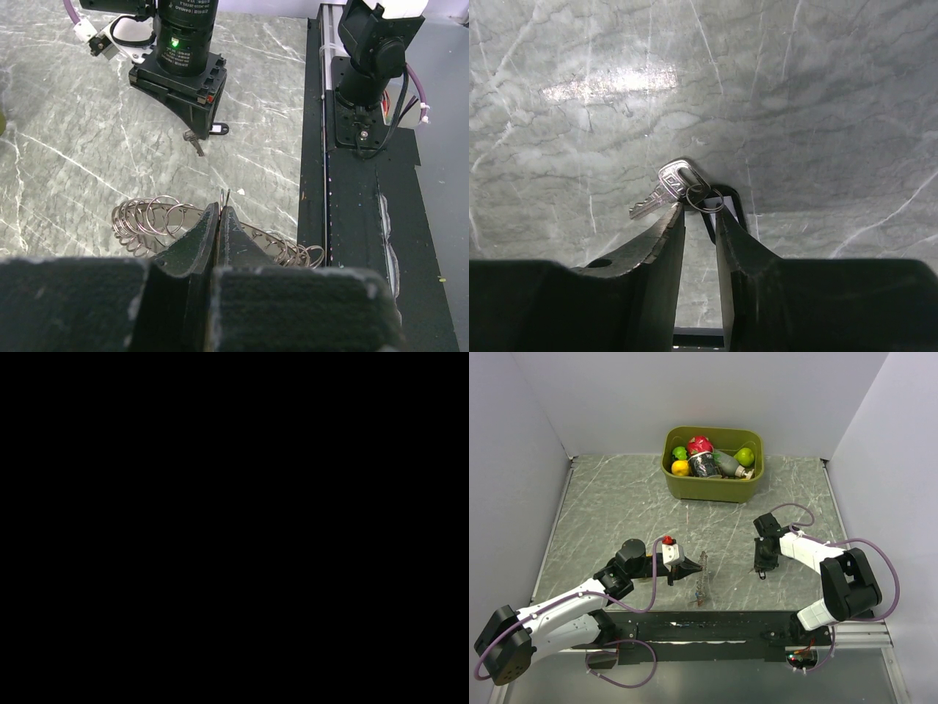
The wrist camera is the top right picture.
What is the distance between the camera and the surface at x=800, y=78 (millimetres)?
roughly 107mm
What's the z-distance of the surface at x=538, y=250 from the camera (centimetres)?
roughly 19.0cm
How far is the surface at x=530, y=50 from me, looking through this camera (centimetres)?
roughly 11.0cm
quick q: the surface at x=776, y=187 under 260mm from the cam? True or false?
true
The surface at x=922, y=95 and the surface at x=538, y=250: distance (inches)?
roughly 8.9in
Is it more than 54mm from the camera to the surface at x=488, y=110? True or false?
true
